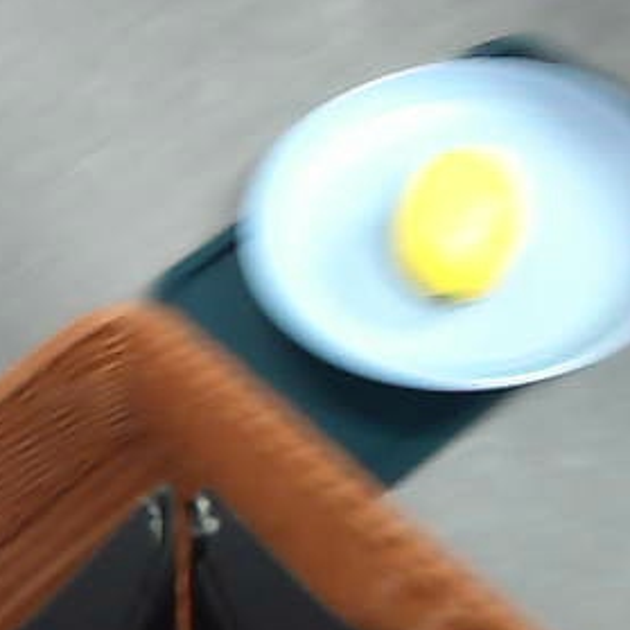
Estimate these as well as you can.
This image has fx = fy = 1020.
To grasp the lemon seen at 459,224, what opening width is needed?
6.1 centimetres

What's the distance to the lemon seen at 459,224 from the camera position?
47.3 centimetres

